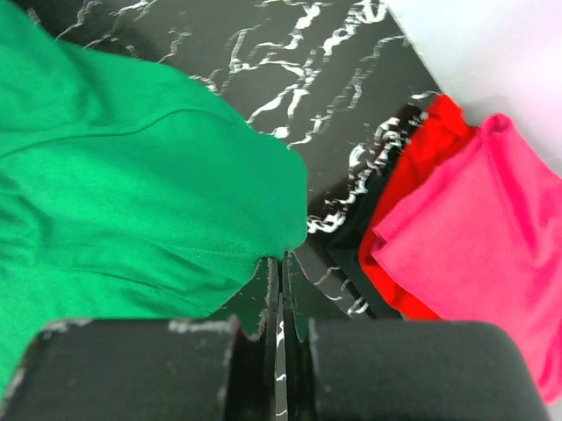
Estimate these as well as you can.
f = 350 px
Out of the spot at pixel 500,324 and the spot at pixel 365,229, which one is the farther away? the spot at pixel 365,229
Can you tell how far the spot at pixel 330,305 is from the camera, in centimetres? 9 cm
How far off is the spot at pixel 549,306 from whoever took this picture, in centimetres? 29 cm
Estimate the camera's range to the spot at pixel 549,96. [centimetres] 31 cm
